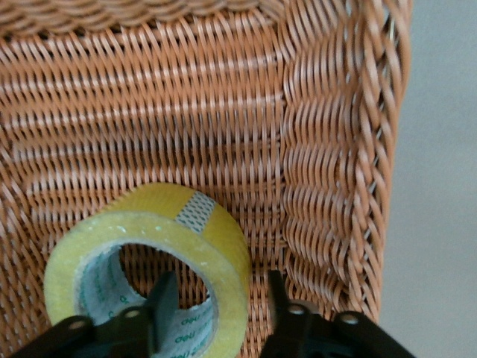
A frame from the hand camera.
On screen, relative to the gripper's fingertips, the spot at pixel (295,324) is lower.
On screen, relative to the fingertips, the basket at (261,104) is higher.
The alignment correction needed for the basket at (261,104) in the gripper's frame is 23 mm right and 102 mm up.
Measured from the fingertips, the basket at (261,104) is 105 mm away.
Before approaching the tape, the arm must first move 22 mm left and 44 mm up.
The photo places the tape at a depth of 138 mm.
